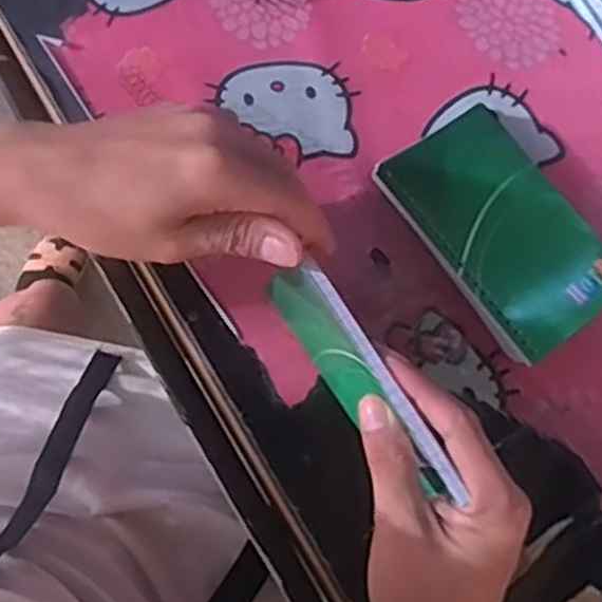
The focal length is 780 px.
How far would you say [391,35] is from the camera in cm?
49.3

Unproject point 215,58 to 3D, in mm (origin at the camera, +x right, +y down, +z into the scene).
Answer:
(-52, -151, 468)

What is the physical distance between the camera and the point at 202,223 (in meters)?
0.338

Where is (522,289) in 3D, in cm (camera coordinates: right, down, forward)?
(11.7, -0.8, 44.1)

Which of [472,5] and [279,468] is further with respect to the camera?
[472,5]

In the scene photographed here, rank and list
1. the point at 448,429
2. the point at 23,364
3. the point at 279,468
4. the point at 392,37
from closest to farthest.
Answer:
1. the point at 448,429
2. the point at 279,468
3. the point at 392,37
4. the point at 23,364

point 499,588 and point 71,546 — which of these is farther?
point 71,546

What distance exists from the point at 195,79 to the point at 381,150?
12.1cm

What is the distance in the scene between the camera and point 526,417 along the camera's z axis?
45.0cm

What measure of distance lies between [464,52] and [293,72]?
113mm

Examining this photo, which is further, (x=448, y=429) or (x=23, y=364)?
(x=23, y=364)

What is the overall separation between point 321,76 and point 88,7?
0.154m

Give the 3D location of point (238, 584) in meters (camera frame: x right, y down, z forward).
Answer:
(-0.045, 0.190, 0.555)

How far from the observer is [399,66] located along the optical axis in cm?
48.9

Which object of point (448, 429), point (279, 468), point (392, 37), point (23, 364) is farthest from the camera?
point (23, 364)

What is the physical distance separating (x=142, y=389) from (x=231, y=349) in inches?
9.93

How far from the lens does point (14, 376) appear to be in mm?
643

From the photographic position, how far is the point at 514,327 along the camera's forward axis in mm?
437

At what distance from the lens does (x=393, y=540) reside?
0.359 metres

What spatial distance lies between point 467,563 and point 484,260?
6.40 inches

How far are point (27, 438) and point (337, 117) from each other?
13.29 inches

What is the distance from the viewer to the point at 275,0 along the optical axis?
1.585 ft

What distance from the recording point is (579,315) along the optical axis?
443 mm
